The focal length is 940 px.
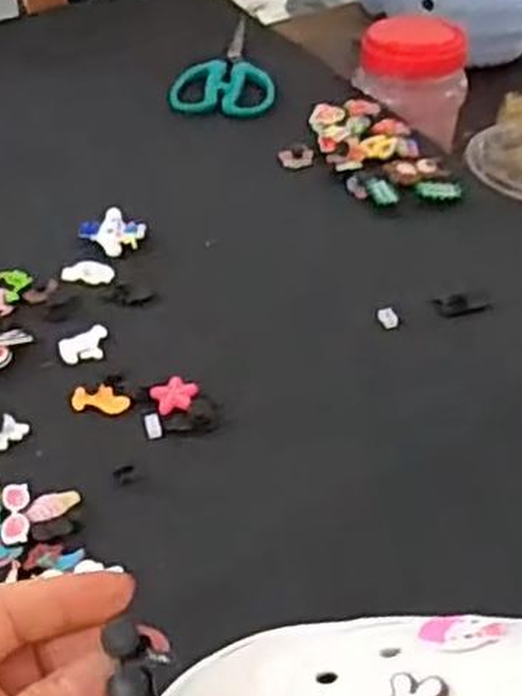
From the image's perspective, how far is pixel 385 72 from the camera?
0.842 m

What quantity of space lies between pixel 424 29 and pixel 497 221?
9.66 inches

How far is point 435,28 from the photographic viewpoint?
82.9 centimetres

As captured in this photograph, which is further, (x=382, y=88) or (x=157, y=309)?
(x=382, y=88)

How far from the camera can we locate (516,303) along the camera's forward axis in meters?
0.593

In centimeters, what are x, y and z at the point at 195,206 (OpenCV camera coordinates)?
(-4.7, -9.8, 67.2)

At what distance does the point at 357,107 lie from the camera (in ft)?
2.582

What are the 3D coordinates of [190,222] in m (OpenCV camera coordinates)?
(-0.049, -0.085, 0.656)

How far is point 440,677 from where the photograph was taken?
0.286 m

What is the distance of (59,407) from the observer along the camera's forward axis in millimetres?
515

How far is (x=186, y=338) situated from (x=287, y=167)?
219mm

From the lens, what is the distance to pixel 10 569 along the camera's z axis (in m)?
0.429

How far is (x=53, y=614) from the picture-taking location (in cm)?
27.6

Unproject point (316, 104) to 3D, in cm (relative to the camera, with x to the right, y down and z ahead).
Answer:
(4.3, -19.3, 78.1)

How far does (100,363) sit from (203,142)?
26.5 centimetres

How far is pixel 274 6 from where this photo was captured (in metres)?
1.440

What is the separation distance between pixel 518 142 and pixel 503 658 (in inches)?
26.68

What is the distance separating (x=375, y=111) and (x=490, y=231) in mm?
188

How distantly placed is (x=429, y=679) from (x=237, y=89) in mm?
613
